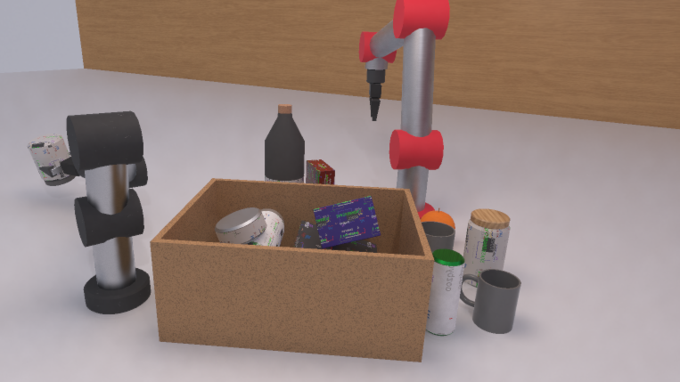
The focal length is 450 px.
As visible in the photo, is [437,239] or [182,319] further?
[437,239]

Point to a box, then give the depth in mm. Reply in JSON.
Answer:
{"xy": [347, 222], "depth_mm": 698}

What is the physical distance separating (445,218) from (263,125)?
144.5cm

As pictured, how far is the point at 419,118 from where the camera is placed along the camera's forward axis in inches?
43.31

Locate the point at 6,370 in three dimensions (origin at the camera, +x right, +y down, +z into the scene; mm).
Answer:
(-464, 251, 613)

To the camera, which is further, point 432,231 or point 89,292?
point 432,231

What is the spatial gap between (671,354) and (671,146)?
1.869 metres

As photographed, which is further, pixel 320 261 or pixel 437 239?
pixel 437 239

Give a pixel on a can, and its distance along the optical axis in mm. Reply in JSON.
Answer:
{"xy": [241, 226], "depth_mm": 733}

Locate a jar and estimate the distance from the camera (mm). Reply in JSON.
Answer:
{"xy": [50, 156], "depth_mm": 1105}

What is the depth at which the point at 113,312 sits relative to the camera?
29.26 inches

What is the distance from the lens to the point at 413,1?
3.463 ft

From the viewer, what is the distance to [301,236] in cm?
84.2

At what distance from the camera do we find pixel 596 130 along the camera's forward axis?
8.316 feet

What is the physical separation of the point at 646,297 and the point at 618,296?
0.052 metres

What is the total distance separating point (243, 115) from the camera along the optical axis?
8.345 feet

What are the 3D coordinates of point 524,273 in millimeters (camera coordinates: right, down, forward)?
(380, 171, 961)

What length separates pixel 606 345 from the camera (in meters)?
0.751

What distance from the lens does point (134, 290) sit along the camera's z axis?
2.482 ft

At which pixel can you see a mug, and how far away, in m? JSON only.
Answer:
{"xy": [494, 300], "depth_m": 0.746}

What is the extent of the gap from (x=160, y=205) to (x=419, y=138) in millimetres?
707
